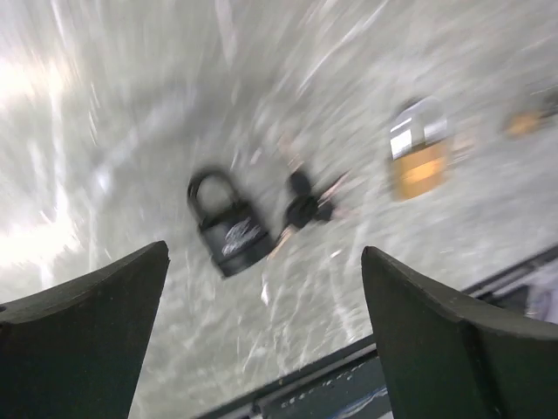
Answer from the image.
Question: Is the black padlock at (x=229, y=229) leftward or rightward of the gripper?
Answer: Left.

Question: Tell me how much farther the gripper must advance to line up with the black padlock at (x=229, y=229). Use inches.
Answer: Around 3.4 in.

